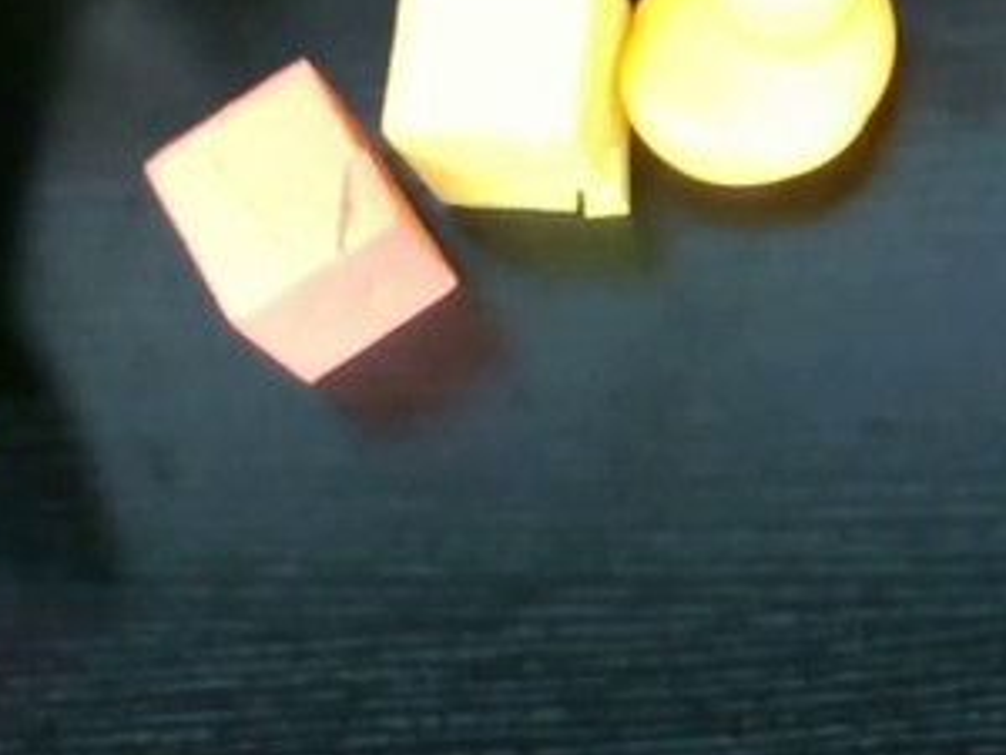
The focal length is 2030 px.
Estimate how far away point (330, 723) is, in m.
0.379
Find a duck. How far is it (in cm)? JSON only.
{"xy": [759, 58], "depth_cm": 35.8}
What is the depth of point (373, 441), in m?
0.387
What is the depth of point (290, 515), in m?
0.388
